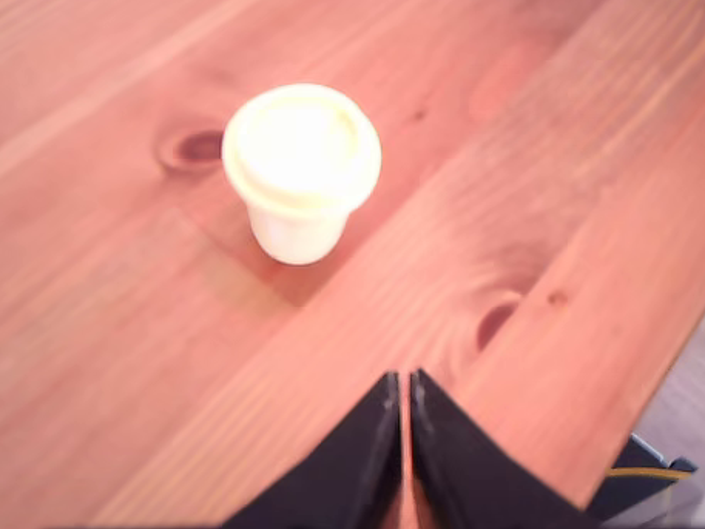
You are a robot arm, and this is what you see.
Q: Which is further off, the point at (121, 310) or the point at (432, 42)?
1) the point at (432, 42) 2) the point at (121, 310)
A: 1
Q: Which is closer: the cream capsule at pixel (301, 168), the point at (42, 62)?
1) the point at (42, 62) 2) the cream capsule at pixel (301, 168)
A: 2
Q: does the point at (215, 449) exceed 30 cm in distance from the camera
1) Yes 2) No
A: 2
Q: Would you say the point at (497, 418) or the point at (378, 90) is farther from the camera?
1) the point at (497, 418) 2) the point at (378, 90)
A: 2
Q: how far is it the point at (378, 90) to the cream capsule at pixel (301, 168)
1) 11.0 cm 2) 7.7 cm
A: 2
